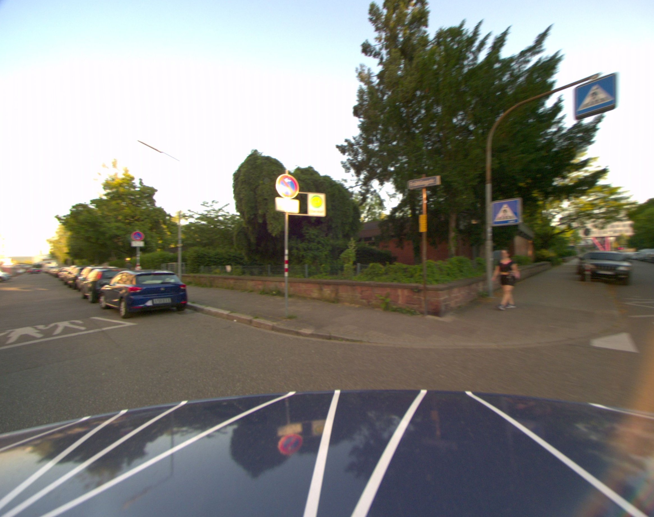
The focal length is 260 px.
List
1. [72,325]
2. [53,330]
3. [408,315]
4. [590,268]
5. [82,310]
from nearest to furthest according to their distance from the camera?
[408,315] < [53,330] < [72,325] < [82,310] < [590,268]

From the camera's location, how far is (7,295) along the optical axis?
17302 millimetres

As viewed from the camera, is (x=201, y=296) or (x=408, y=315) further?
(x=201, y=296)

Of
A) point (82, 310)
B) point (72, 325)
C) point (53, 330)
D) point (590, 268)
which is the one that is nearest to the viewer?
point (53, 330)

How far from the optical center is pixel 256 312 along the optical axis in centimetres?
802

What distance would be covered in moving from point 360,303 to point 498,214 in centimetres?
542

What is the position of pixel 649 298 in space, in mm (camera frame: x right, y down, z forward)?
(12040, 1489, 8945)

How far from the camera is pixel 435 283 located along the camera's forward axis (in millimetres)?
6679

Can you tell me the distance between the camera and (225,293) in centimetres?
1277

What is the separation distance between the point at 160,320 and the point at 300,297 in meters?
4.44

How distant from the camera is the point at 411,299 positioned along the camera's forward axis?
6.45m

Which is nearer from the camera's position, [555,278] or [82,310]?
[82,310]

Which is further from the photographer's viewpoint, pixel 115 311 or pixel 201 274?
pixel 201 274

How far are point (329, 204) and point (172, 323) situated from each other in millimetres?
7299

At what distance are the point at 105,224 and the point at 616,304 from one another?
136 feet

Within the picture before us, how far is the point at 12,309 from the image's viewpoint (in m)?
11.4

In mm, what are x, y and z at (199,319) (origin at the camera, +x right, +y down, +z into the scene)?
(-4077, 1946, 8341)

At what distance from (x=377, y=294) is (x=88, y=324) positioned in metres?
8.52

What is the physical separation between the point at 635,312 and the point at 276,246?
1419 cm

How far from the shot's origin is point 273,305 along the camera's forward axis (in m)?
8.99

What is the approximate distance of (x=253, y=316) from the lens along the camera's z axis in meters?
7.48

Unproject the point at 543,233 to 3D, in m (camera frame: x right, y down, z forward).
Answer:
(26.71, -3.00, 30.24)

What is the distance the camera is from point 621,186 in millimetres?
28688
